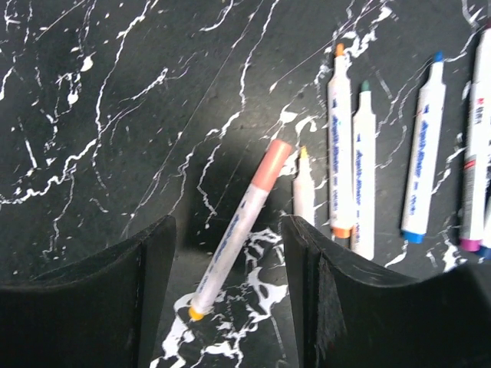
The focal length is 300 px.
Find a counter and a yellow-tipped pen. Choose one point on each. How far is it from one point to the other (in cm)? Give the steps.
Counter: pixel (93, 115), depth ~ 18.3 cm
Yellow-tipped pen: pixel (304, 188), depth ~ 17.9 cm
Offset in the image plane ~ 13.6 cm
Depth offset = 18.3 - 17.9 = 0.4 cm
Distance = sqrt(offset in the image plane**2 + depth offset**2) = sqrt(13.6**2 + 0.4**2) = 13.6 cm
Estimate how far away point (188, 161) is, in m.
0.186
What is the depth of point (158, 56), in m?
0.178
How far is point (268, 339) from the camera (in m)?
0.199
